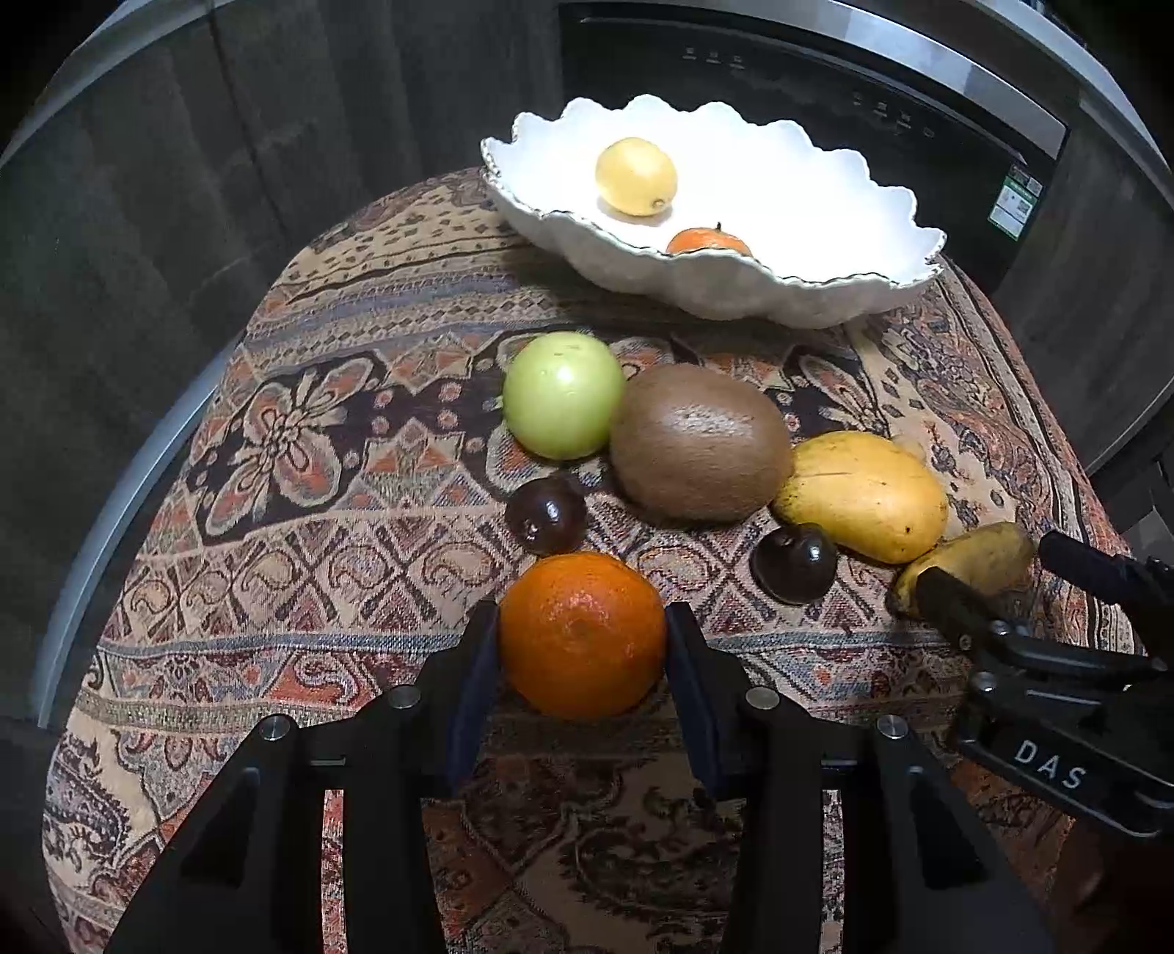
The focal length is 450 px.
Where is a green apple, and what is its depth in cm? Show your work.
Location: (563, 395)
Edge pixels: (538, 457), (580, 332)
Size in pixels = sqrt((580 - 538)^2 + (457 - 332)^2) = 132 px
Actual size: about 4.8 cm
Depth = focal length * actual size / size in pixels = 450 * 4.8 / 132 = 16.4 cm
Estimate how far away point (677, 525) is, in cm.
16.2
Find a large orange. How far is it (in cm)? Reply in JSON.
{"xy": [584, 646], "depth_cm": 10.0}
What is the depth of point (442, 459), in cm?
17.6
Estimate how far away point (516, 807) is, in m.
0.115
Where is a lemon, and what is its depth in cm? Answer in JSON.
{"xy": [635, 177], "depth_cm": 22.5}
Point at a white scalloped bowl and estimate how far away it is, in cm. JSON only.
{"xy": [734, 294], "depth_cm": 15.9}
